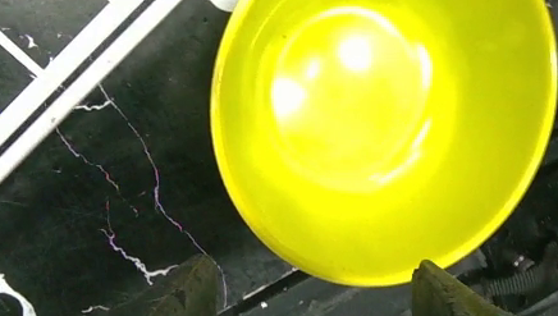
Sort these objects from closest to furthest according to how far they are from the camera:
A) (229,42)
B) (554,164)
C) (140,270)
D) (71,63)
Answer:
1. (229,42)
2. (71,63)
3. (140,270)
4. (554,164)

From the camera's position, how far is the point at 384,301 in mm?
242

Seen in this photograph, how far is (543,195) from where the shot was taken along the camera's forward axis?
0.245m

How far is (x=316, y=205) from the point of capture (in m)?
0.201

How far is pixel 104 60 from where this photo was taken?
187 mm

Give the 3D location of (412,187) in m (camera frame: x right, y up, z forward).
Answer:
(0.051, -0.011, 0.207)

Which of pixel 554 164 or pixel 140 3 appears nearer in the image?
pixel 140 3

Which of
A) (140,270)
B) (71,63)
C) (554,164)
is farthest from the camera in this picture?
(554,164)

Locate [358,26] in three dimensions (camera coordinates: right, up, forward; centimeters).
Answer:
(2.9, 4.7, 20.2)

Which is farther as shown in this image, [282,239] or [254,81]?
[254,81]

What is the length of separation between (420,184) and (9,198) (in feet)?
0.470

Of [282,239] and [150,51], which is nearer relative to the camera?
[282,239]

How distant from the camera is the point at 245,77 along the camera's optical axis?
181 mm

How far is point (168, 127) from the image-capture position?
0.647 feet

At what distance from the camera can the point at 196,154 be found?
20.2cm

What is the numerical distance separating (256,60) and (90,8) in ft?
0.178

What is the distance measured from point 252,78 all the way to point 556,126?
0.147 m

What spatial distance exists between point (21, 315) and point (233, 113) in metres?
0.108

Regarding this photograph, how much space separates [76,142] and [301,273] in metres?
0.100

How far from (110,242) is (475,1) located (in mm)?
150

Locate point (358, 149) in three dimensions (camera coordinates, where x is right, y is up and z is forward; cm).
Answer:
(3.1, 0.3, 21.2)

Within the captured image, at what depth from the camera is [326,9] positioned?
0.197 m

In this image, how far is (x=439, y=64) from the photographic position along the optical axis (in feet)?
0.677
